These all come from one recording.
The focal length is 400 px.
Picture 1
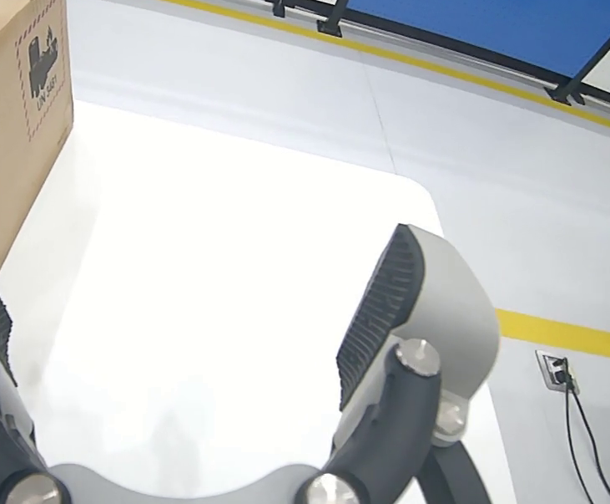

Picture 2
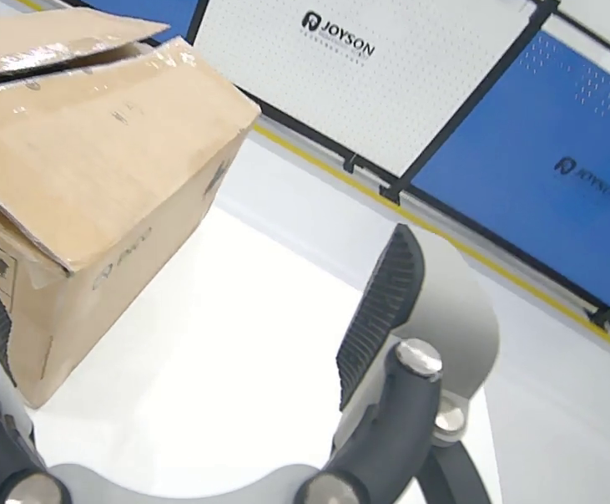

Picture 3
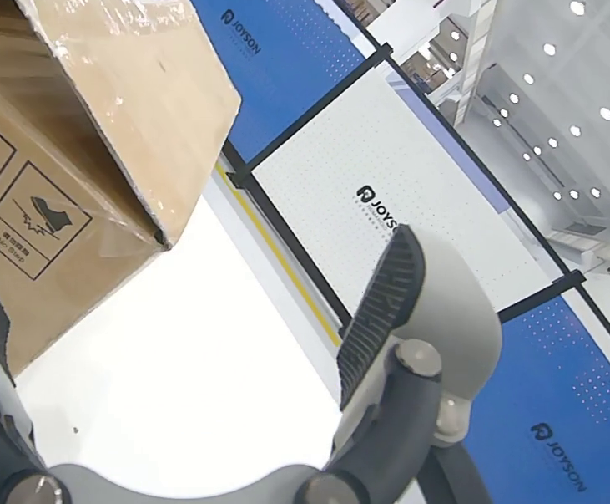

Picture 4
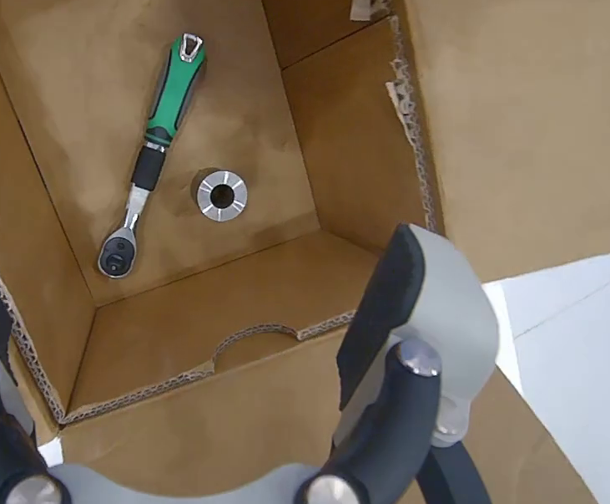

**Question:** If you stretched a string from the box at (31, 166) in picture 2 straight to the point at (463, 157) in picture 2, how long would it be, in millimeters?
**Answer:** Approximately 2586 millimetres.

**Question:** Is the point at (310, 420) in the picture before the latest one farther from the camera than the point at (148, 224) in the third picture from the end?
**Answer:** Yep.

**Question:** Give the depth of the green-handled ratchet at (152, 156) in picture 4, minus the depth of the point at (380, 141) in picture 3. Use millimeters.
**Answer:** -2175 millimetres.

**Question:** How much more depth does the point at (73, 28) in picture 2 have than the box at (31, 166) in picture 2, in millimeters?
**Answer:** Approximately 119 millimetres.

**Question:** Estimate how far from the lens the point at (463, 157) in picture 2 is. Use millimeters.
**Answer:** Approximately 2516 millimetres.

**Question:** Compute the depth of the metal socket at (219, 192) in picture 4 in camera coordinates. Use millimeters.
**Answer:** Approximately 304 millimetres.

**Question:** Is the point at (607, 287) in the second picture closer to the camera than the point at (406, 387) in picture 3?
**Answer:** Nope.

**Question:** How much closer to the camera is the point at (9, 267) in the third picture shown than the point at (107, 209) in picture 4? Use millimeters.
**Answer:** 148 millimetres.

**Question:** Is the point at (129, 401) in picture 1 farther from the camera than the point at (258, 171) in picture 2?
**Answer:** Nope.

